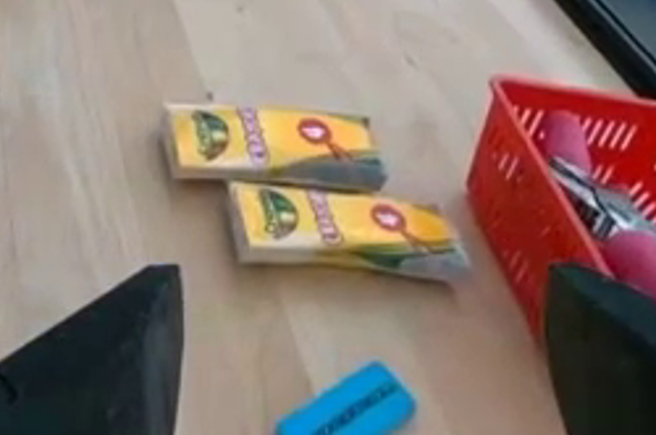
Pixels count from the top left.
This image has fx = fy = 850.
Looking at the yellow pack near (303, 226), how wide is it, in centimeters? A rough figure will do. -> Around 3 centimeters
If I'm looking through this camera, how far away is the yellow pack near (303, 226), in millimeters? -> Around 323 millimeters
